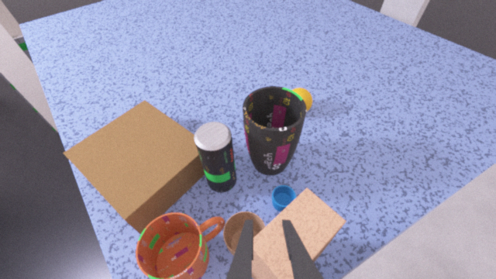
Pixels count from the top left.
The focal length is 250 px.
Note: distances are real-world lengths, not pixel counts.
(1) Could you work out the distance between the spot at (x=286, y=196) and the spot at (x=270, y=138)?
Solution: 13.1 cm
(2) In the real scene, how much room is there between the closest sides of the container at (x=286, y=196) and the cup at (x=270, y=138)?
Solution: 2.9 cm
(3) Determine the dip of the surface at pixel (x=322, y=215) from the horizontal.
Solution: 0°
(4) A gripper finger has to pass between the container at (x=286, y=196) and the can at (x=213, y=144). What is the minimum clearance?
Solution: 6.9 cm
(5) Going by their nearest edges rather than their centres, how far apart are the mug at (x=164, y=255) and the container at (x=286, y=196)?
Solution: 8.6 cm
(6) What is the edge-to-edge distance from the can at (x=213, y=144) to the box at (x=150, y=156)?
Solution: 0.7 cm
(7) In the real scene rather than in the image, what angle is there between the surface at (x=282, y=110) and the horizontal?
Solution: 88°
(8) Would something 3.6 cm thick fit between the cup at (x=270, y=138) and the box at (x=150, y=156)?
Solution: yes
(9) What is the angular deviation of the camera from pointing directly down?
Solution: 39°
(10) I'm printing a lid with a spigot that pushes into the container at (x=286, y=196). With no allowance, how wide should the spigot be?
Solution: 3.5 cm
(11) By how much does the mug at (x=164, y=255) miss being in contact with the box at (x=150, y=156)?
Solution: 3.8 cm
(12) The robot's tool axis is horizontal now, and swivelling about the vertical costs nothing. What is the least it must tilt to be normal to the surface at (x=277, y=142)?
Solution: 1°
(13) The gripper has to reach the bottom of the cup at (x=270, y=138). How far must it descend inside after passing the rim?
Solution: 13.5 cm
